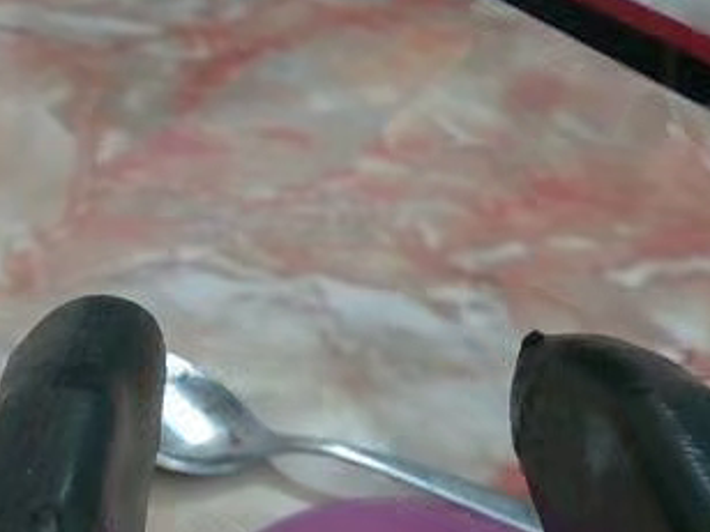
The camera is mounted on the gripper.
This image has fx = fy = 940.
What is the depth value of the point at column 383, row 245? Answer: Seen from the camera, the point at column 383, row 245 lies at a depth of 38.9 centimetres.
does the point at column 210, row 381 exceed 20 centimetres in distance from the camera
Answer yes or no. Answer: yes
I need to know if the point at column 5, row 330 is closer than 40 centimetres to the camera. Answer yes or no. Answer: yes
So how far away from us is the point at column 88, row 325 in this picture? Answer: From the lens, the point at column 88, row 325 is about 8.7 centimetres away.
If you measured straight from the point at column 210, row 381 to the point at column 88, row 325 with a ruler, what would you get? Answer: Between the point at column 210, row 381 and the point at column 88, row 325, the distance is 20.8 centimetres.
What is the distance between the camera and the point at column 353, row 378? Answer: From the viewpoint of this photo, the point at column 353, row 378 is 31.6 centimetres away.
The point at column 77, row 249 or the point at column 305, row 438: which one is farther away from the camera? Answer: Of the pair the point at column 77, row 249 and the point at column 305, row 438, the one farther out is the point at column 77, row 249.
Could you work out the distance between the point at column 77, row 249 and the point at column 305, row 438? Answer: The direct distance between the point at column 77, row 249 and the point at column 305, row 438 works out to 12.4 centimetres.
